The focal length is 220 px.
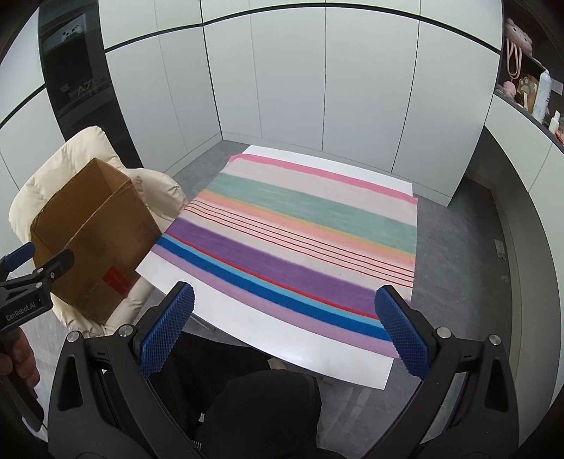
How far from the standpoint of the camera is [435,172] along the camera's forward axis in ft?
3.34

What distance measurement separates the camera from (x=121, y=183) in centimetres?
41.3

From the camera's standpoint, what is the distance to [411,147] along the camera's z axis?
1.01 metres

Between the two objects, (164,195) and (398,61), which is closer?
(164,195)

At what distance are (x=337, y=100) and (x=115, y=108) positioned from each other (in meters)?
1.26

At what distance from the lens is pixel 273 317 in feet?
1.11

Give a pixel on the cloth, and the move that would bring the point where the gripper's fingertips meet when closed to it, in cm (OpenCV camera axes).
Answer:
(300,233), offset (3.6, -1.2, 32.6)

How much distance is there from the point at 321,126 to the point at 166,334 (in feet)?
4.43

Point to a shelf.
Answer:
(518,107)

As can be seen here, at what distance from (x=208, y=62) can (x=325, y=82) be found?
90.7cm

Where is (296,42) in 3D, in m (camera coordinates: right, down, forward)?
(0.075, -0.988, 0.892)

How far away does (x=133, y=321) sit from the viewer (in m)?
0.40

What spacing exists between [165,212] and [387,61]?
1.15 metres

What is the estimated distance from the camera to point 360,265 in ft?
1.30

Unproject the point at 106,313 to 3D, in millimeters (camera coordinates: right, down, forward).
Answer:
(-417, 217, 352)

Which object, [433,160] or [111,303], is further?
[433,160]

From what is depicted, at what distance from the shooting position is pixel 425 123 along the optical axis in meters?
0.87

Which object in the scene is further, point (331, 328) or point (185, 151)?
point (185, 151)

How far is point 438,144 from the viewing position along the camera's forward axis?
0.90 meters
